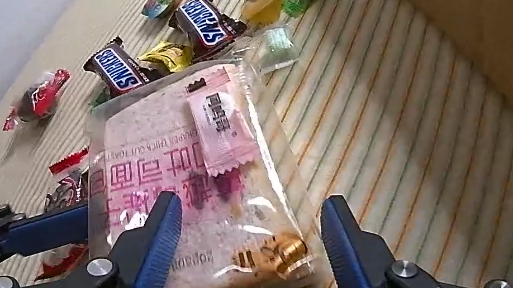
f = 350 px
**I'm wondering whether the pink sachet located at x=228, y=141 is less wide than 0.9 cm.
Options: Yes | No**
No

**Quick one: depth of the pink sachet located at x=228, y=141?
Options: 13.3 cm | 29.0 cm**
13.3 cm

